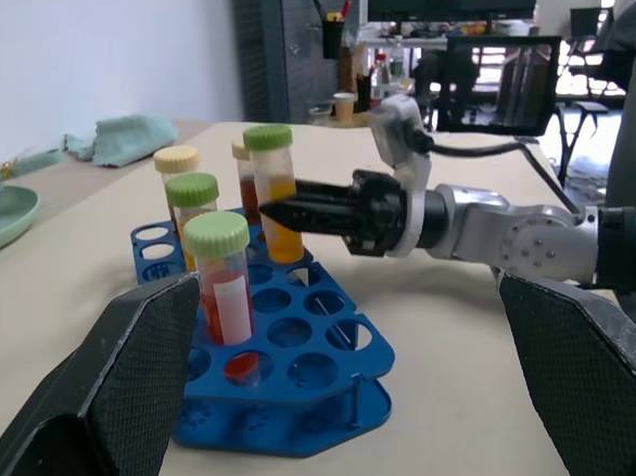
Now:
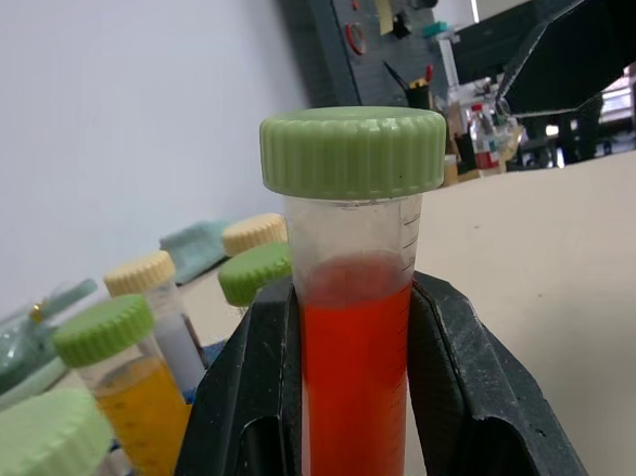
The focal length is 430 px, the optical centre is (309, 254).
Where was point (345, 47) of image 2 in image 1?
out of view
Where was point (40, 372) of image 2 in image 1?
[12, 221]
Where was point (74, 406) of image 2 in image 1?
[224, 216]
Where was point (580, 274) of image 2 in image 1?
hidden
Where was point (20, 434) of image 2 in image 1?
[208, 223]
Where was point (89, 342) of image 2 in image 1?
[185, 194]
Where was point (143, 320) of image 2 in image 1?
[212, 187]
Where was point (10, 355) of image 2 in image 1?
out of view
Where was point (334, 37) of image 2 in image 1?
out of view
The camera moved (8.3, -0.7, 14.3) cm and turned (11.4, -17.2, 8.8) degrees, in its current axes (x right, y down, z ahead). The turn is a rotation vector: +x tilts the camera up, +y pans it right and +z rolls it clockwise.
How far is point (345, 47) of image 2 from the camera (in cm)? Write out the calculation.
Match in image 1: out of view, so can't triangulate
Depth: about 109.3 cm
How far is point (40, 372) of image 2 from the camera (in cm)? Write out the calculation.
Match in image 1: (12, 221)
Lens distortion: small
With the camera's turn undone = (12, 221) rotated by (-11.4, 17.2, -8.8) degrees = (176, 337)
Disparity in x = 176 - 40 = 136 px
Pixels from centre = 176 - 309 = -133 px
Depth = (focal length * move right - pixels from centre * move ahead) / disparity = (430 * 8.3 - (-133) * 14.3) / 136 = (3569 - (-1901.9)) / 136 = 5470.9 / 136 = 40.2 cm
